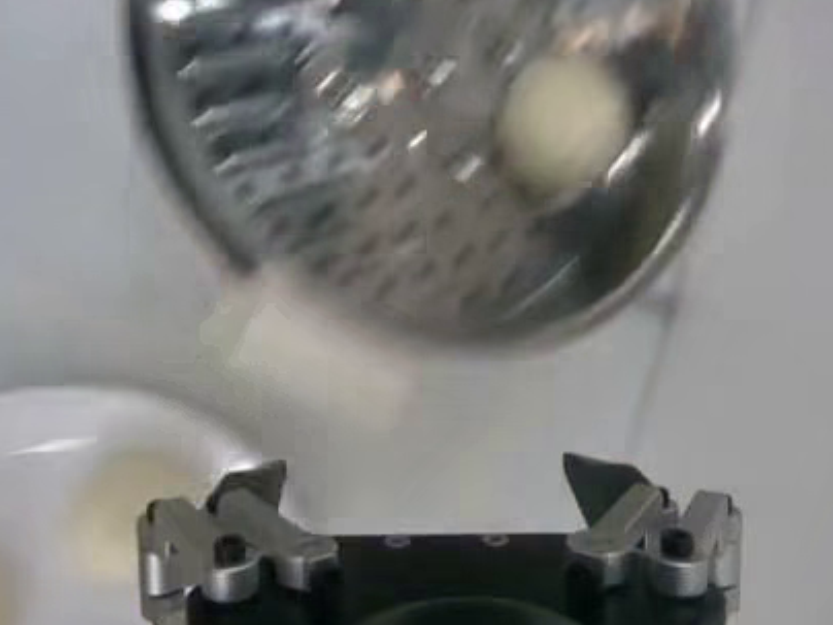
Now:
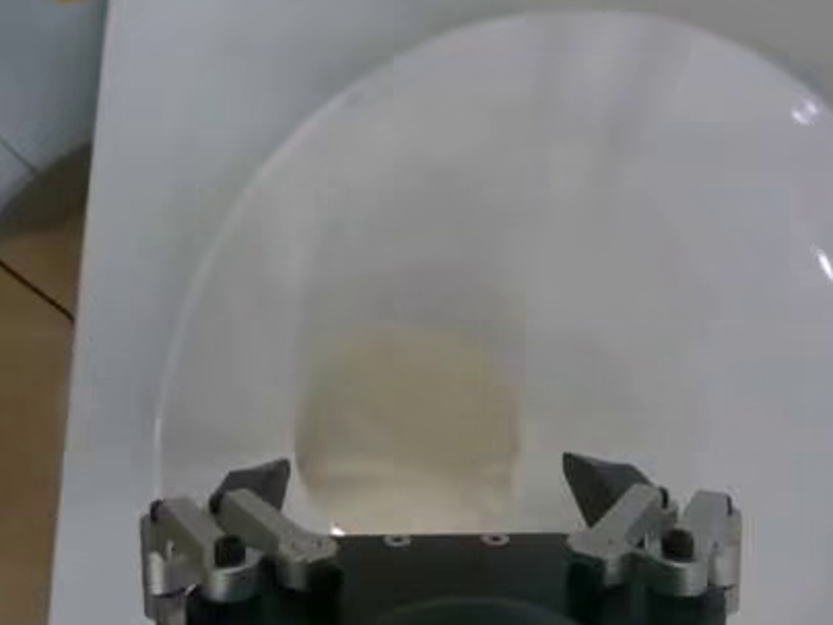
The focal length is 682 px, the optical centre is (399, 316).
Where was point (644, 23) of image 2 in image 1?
[146, 398]
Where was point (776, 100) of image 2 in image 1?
[228, 449]
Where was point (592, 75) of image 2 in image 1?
[111, 420]
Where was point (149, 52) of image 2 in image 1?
out of view
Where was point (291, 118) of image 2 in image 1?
out of view
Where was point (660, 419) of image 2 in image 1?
out of view
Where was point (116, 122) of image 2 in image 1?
out of view
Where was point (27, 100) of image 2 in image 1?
out of view
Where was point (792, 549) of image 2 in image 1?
out of view
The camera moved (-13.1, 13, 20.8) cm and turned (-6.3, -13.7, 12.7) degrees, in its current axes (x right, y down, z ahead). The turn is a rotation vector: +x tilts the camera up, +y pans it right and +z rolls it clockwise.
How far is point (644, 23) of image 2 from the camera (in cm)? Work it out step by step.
Same point in image 1: (146, 398)
Lens distortion: small
Without the rotation = (146, 398) rotated by (6.3, 13.7, -12.7) degrees = (334, 353)
Shift in y = 353 - 23 = 330 px
Pixels from centre = 353 - 316 = 37 px
Depth = (focal length * move down - pixels from centre * move ahead) / shift = (682 * 13 - 37 * 20.8) / 330 = (8866 - 769.6) / 330 = 8096.4 / 330 = 24.5 cm
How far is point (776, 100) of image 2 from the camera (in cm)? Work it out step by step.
Same point in image 1: (228, 449)
Lens distortion: small
Without the rotation = (228, 449) rotated by (6.3, 13.7, -12.7) degrees = (418, 385)
Shift in x = 418 - 776 = -358 px
Pixels from centre = 418 - 399 = 19 px
Depth = (focal length * move right - pixels from centre * move ahead) / shift = (682 * (-13.1) - 19 * 20.8) / (-358) = (-8934.2 - 395.2) / (-358) = -9329.4 / (-358) = 26.1 cm
